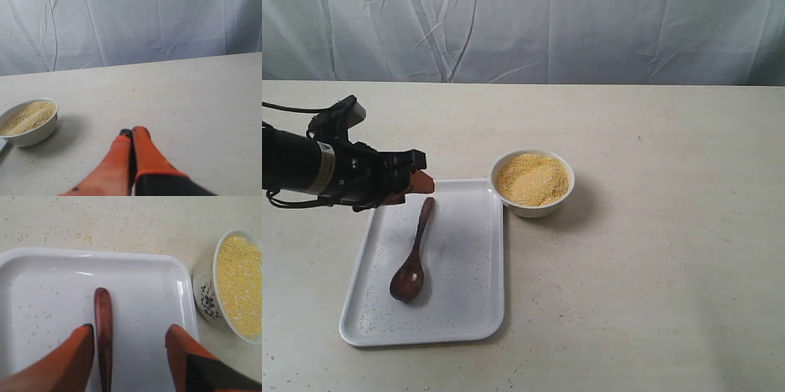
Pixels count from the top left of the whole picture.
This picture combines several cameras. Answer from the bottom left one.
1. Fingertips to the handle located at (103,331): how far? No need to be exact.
5 cm.
